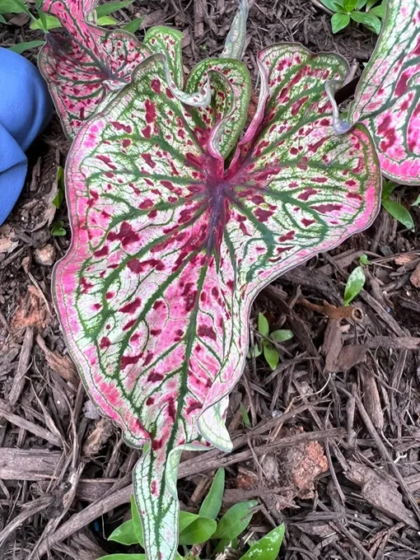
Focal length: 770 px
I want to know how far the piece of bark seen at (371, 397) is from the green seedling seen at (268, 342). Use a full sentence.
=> The green seedling seen at (268, 342) lies at a distance from the piece of bark seen at (371, 397) of about 0.079 m.
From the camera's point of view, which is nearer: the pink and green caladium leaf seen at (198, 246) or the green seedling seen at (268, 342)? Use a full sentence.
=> Looking at the pink and green caladium leaf seen at (198, 246) and the green seedling seen at (268, 342), what sits nearer the lens is the pink and green caladium leaf.
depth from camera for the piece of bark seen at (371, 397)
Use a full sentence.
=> The range from the camera to the piece of bark seen at (371, 397) is 0.519 m.
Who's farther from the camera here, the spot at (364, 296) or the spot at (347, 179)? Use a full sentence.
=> Depth comparison of the spot at (364, 296) and the spot at (347, 179): the farther is the spot at (364, 296).
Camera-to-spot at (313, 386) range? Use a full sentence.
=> Relative to the camera, the spot at (313, 386) sits at a depth of 0.518 m.
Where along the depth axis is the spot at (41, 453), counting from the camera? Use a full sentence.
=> Seen from the camera, the spot at (41, 453) lies at a depth of 0.486 m.
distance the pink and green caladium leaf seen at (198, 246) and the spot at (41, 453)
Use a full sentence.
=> Between the pink and green caladium leaf seen at (198, 246) and the spot at (41, 453), the distance is 0.174 m.
